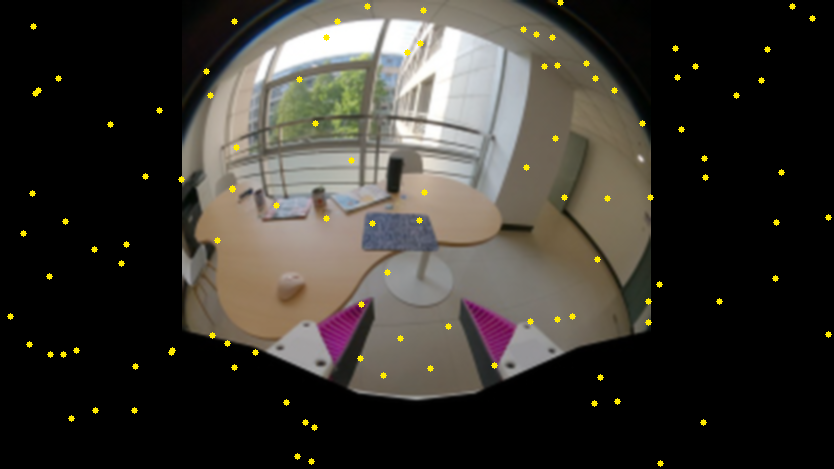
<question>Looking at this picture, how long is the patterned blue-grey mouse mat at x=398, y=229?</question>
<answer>30cm.</answer>
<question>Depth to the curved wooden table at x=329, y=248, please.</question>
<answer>64cm.</answer>
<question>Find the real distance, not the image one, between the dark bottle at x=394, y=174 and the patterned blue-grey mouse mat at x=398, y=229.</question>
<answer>37cm.</answer>
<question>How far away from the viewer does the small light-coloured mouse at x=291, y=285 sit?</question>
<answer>45cm.</answer>
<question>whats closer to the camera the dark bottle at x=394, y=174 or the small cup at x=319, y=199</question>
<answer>The small cup.</answer>
